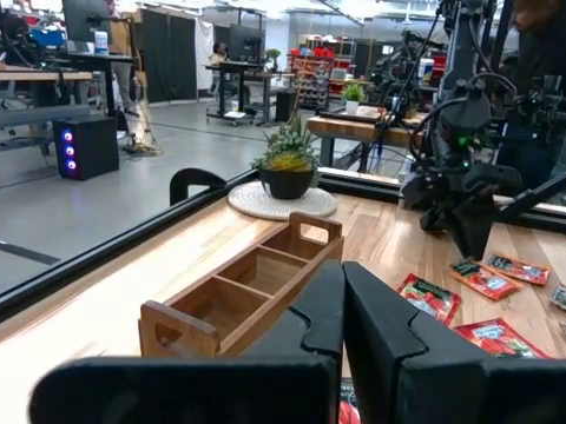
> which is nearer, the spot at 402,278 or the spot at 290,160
The spot at 402,278.
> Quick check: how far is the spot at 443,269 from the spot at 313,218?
Approx. 18.9 cm.
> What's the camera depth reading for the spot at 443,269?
Approx. 48.9 cm.
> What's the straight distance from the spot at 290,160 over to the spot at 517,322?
Approx. 44.2 cm.
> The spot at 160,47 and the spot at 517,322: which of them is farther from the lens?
The spot at 160,47.
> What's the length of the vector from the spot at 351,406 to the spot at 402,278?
Approx. 21.8 cm.
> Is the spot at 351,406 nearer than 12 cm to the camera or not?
No.
